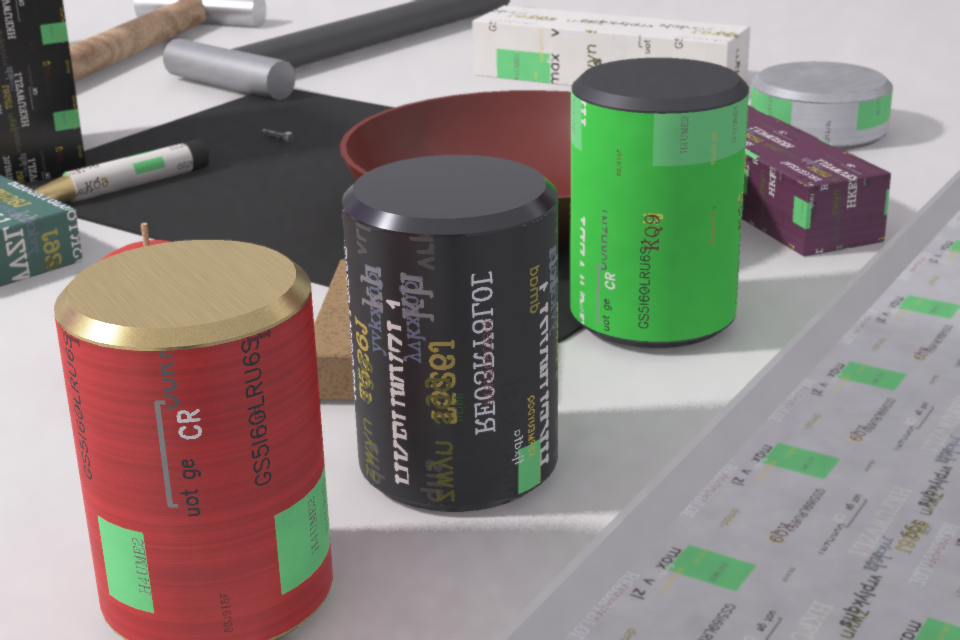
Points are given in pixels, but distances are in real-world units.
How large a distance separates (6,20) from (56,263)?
167 millimetres

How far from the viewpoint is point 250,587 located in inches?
16.89

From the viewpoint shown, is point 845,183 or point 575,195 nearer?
point 575,195

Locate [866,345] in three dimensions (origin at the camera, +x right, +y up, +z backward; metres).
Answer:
(0.593, -0.039, -2.229)

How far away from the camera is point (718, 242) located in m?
0.609

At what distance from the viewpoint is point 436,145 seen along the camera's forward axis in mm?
816

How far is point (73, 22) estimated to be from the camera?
1236 millimetres

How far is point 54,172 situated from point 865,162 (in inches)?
18.03

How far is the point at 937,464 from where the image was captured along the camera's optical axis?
189.9cm

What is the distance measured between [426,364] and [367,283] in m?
0.033

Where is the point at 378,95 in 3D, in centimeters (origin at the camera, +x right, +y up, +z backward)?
(-7.0, 15.5, -100.7)

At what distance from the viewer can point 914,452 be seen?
1.928m

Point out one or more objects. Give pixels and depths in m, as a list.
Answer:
- can (656, 199): 0.592 m
- box (594, 42): 0.997 m

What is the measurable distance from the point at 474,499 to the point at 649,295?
14.7cm

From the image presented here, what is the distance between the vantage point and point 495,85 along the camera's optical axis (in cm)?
102.4

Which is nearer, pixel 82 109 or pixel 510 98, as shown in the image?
pixel 510 98

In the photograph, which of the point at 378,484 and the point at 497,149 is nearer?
the point at 378,484

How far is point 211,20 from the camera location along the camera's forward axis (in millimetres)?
1205
